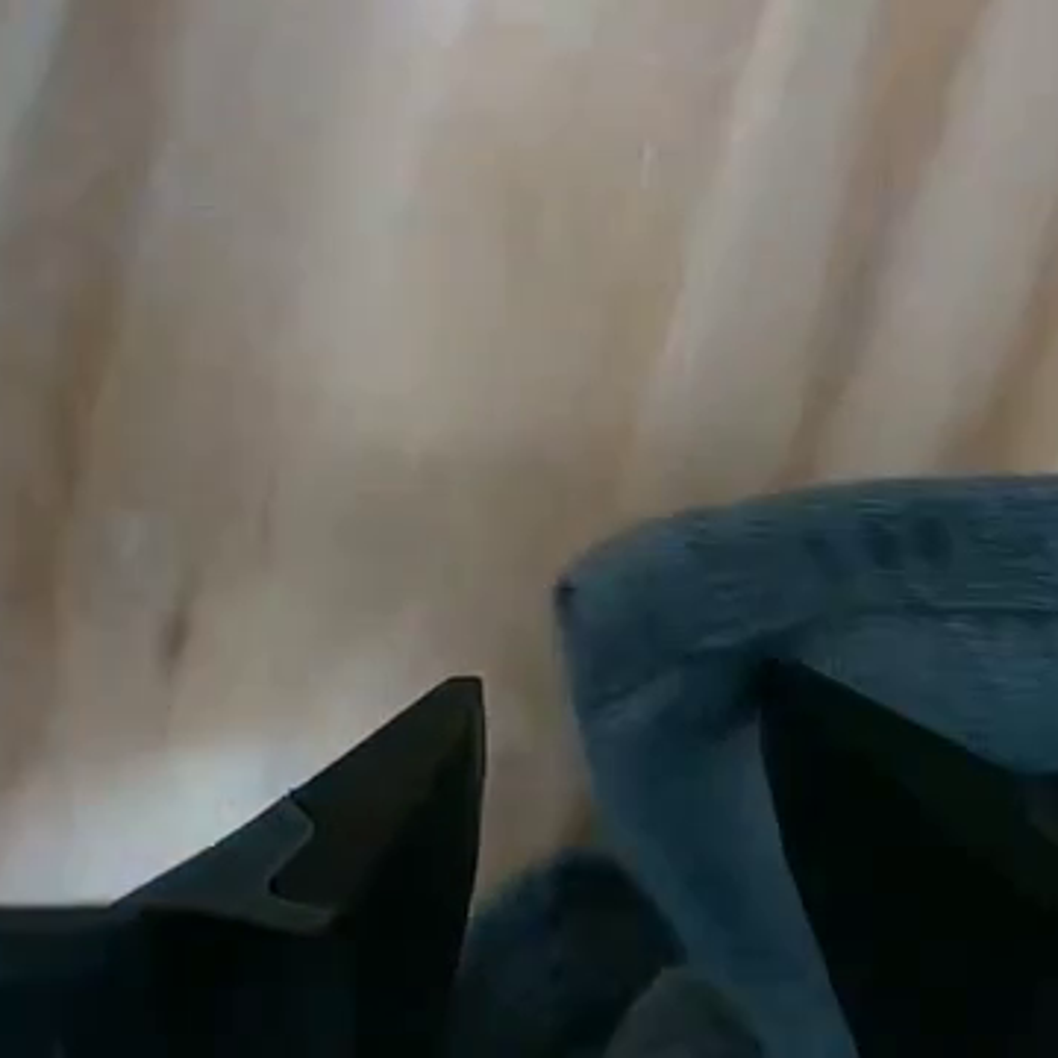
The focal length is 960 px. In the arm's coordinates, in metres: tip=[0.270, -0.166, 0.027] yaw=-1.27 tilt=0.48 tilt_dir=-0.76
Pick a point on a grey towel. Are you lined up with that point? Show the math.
Grey towel: at (639, 692)
Where the gripper would land: (639, 706)
Offset right in the picture ≈ -0.005 m
Offset up in the picture ≈ 0.005 m
Picture right, in the arm's axes = (cos(yaw), sin(yaw)) = (cos(-1.27), sin(-1.27)) = (0.296, -0.955)
Picture up, in the arm's axes = (-sin(yaw), cos(yaw)) = (0.955, 0.296)
Move = offset right × picture right + offset up × picture up = -0.005 × (0.296, -0.955) + 0.005 × (0.955, 0.296) = (0.003, 0.006) m
Goal = tip + move = (0.270, -0.166) + (0.003, 0.006) = (0.273, -0.160) m
Length of the move = √(0.003² + 0.006²) = 0.007 m
Lined up (within 0.02 m)? 0.007 < 0.02, so yes
